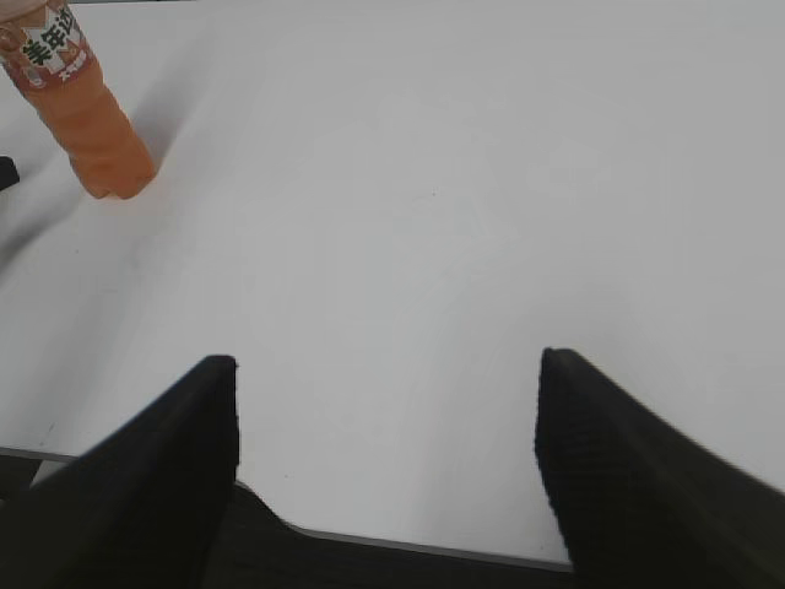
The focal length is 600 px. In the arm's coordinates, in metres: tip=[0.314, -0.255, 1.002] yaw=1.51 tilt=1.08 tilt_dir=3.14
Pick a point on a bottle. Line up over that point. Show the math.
Bottle: pixel (90, 117)
Going straight down, the gripper lands: below the image
Gap right in the image ≈ -0.196 m
Gap up in the image ≈ 0.259 m
Image right, in the arm's axes = (cos(yaw), sin(yaw)) = (cos(1.51), sin(1.51)) = (0.061, 0.998)
Image up, in the arm's axes = (-sin(yaw), cos(yaw)) = (-0.998, 0.061)
Move = gap right × image right + gap up × image up = -0.196 × (0.061, 0.998) + 0.259 × (-0.998, 0.061) = (-0.270, -0.180) m
Target = tip + move = (0.314, -0.255) + (-0.270, -0.180) = (0.044, -0.435) m
Distance to move = √((-0.270)² + (-0.180)²) = 0.324 m
Lined up to begin with (within 0.02 m)? 0.324 ≥ 0.02, so no
